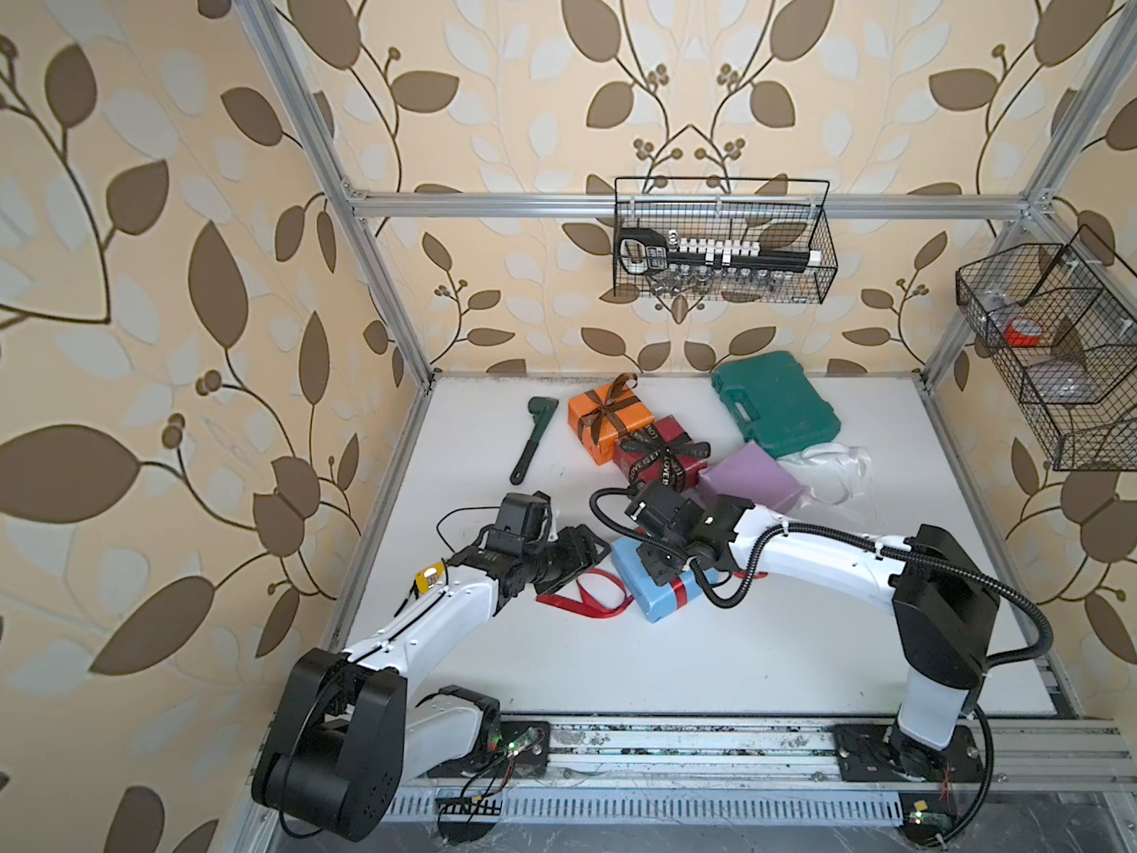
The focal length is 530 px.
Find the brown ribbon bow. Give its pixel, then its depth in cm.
(618, 398), 108.5 cm
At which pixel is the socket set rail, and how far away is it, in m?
(640, 250), 0.859 m
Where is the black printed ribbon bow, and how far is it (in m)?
(637, 442), 0.999 m
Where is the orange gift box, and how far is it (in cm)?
(600, 414), 103.4 cm
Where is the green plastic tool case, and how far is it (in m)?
(770, 398), 1.128 m
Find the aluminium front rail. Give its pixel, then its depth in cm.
(635, 755), 76.2 cm
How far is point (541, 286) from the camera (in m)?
1.076
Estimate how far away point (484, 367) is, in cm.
125.9
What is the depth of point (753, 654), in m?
0.850
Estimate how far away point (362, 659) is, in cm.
44.9
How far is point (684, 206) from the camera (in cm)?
91.6
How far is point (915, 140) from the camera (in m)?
0.861
